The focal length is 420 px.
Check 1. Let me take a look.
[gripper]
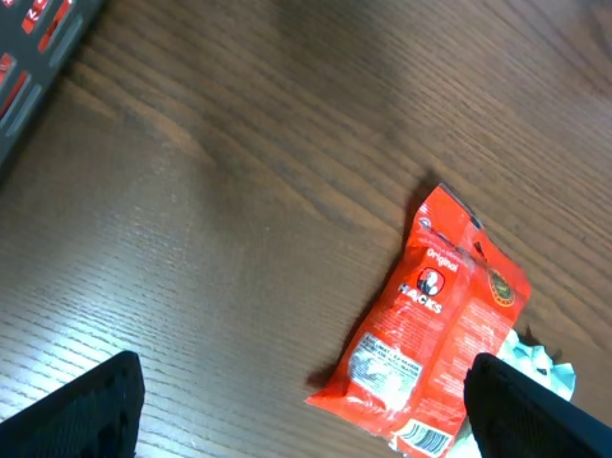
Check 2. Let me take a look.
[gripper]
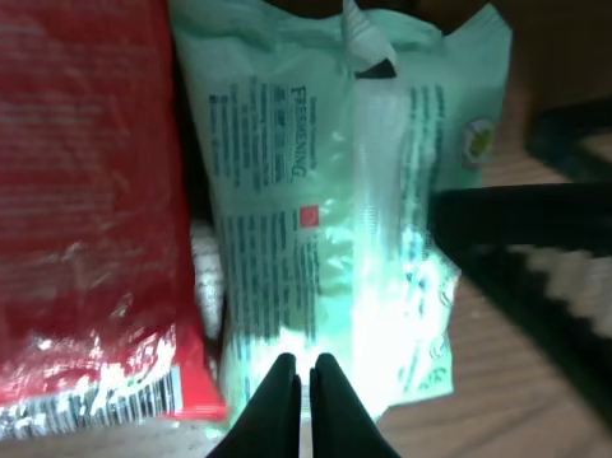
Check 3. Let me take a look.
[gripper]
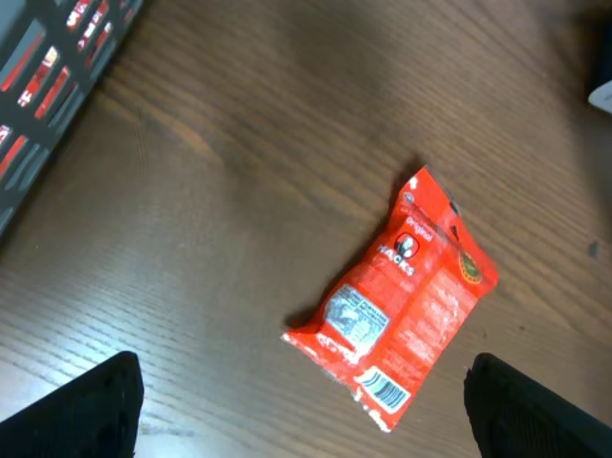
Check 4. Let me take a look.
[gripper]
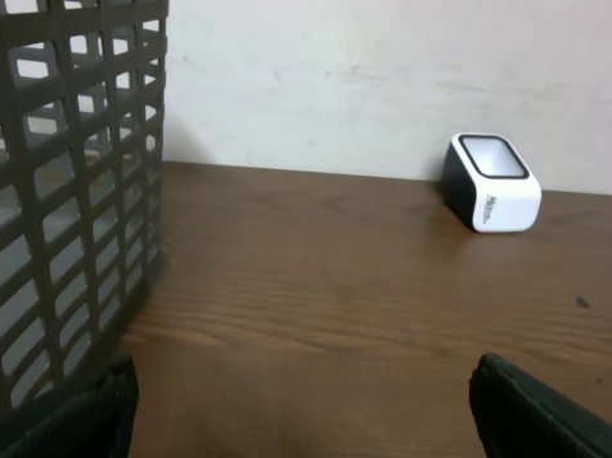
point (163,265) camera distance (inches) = 15.6
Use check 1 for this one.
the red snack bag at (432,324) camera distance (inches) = 10.3
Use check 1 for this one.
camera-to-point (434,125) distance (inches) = 11.6
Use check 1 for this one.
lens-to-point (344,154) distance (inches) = 10.9
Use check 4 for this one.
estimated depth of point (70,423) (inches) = 2.7
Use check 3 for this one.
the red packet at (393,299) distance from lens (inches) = 11.6
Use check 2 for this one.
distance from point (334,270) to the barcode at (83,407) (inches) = 2.7
